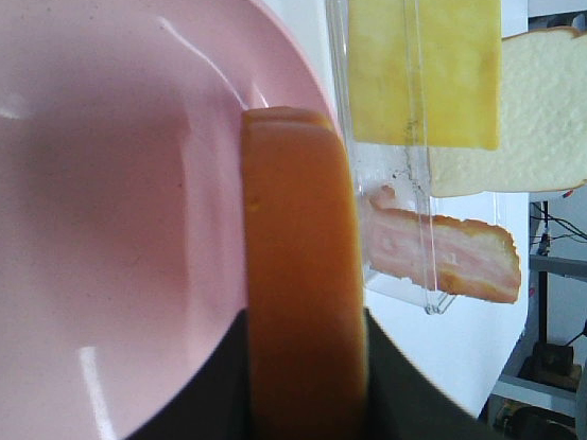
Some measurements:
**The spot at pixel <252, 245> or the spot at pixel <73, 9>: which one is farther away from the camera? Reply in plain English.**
Ranking the spot at pixel <252, 245> and the spot at pixel <73, 9> by depth, the farther comes out as the spot at pixel <73, 9>.

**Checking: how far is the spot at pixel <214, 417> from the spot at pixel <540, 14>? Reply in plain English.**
The spot at pixel <214, 417> and the spot at pixel <540, 14> sit about 63.3 cm from each other.

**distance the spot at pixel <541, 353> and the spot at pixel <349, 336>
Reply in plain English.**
The spot at pixel <349, 336> lies at a distance from the spot at pixel <541, 353> of about 415.7 cm.

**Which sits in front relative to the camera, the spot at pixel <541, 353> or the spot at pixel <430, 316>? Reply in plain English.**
Out of the spot at pixel <541, 353> and the spot at pixel <430, 316>, closest to the camera is the spot at pixel <430, 316>.

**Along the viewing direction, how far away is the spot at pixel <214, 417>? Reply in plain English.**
From where the picture was taken, the spot at pixel <214, 417> is about 7.6 cm away.

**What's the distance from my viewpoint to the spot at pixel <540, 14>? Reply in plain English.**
The camera is separated from the spot at pixel <540, 14> by 57.9 cm.

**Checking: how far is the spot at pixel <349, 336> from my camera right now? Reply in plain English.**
The distance between the lens and the spot at pixel <349, 336> is 8.2 cm.

